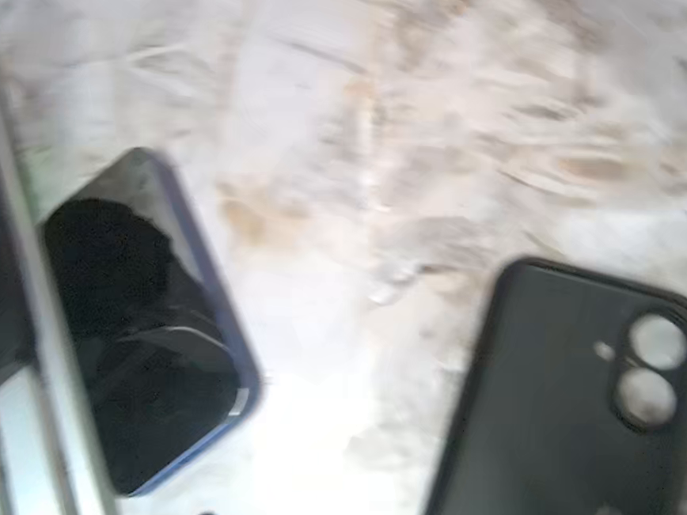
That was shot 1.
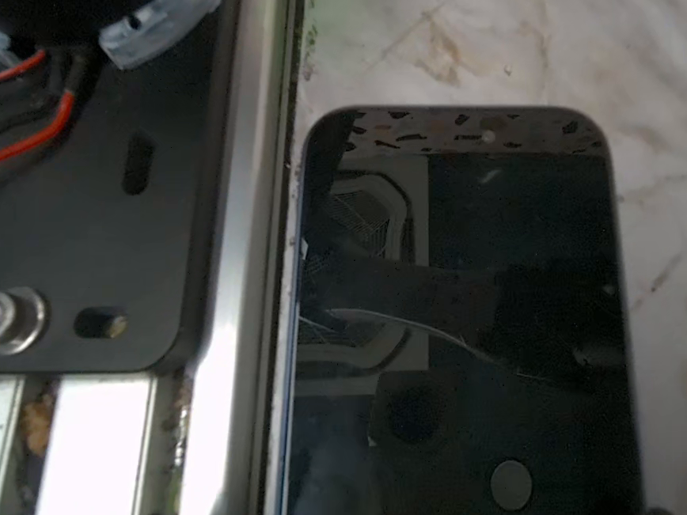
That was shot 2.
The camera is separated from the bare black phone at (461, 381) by 107 millimeters.
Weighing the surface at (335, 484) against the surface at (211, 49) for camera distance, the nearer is the surface at (335, 484).
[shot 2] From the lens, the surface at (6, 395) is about 128 millimeters away.
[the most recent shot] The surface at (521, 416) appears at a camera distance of 104 millimeters.
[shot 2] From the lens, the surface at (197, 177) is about 125 millimeters away.
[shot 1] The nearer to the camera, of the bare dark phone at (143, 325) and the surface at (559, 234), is the surface at (559, 234).
